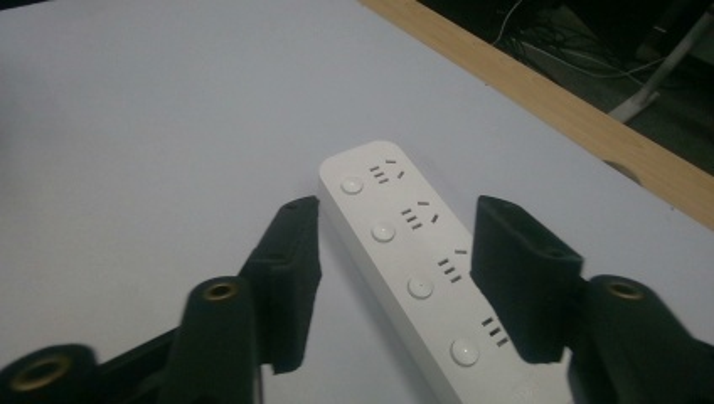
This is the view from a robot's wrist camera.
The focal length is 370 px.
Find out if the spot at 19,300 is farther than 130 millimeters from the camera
yep
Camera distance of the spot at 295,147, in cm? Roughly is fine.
around 31 centimeters
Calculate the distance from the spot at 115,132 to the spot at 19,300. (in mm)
around 147 millimeters
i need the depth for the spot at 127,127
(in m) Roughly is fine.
around 0.31 meters
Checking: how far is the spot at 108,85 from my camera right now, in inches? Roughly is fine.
around 13 inches
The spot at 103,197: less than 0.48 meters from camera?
yep
